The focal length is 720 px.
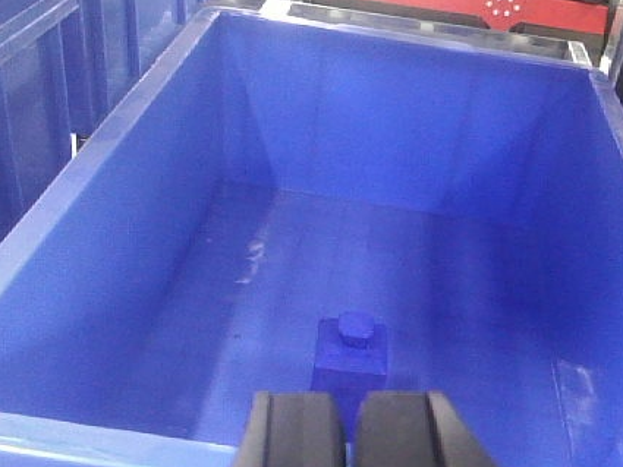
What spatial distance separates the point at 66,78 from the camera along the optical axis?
2.235 ft

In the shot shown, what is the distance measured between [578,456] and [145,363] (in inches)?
11.79

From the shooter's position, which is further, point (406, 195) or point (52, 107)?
point (406, 195)

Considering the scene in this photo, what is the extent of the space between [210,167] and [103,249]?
24.0 cm

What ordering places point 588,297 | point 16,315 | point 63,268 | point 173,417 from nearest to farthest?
point 16,315, point 63,268, point 173,417, point 588,297

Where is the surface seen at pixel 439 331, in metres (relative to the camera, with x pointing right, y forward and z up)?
(0.101, 0.570, -0.078)

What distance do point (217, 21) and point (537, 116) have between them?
29.5 centimetres

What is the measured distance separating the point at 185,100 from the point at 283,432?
0.50 m

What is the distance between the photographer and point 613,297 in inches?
18.20

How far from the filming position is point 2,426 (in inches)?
10.83

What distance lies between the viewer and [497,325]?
582mm

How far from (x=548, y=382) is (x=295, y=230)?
0.852 feet

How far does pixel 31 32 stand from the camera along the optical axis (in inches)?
23.45

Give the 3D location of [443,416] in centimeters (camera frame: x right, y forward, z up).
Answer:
(1.8, 10.0, -2.6)

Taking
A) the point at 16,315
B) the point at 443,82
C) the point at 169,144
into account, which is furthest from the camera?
the point at 443,82

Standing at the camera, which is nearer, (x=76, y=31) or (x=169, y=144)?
(x=169, y=144)

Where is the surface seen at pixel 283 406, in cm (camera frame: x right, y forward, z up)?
(-0.4, 10.6, -2.5)

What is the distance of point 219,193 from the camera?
0.70m

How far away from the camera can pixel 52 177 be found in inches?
26.63

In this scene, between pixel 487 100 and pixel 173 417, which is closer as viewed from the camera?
pixel 173 417

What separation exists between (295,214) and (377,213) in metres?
0.08

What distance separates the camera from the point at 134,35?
2.685ft

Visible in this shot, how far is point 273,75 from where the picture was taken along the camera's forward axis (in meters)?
0.67
